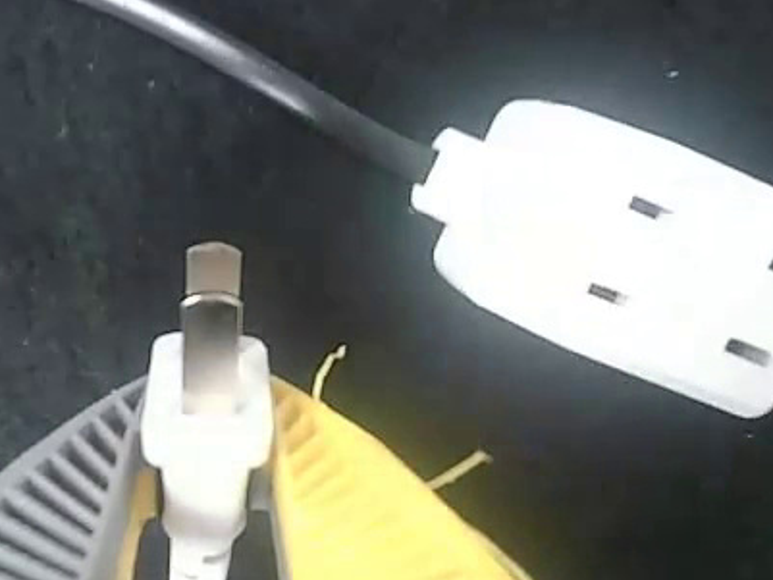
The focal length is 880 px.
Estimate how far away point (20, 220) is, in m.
0.133
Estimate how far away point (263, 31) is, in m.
0.130
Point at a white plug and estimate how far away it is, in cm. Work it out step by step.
Position in the image: (633, 251)
Endpoints: (578, 351), (671, 143)
Span in pixels = sqrt((671 - 578)^2 + (351 - 143)^2) = 228 px
True span ≈ 3.0 cm
Distance from the camera = focal length * true span / span in pixels = 880 * 3.0 / 228 = 11.6 cm
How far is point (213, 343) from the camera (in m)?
0.105
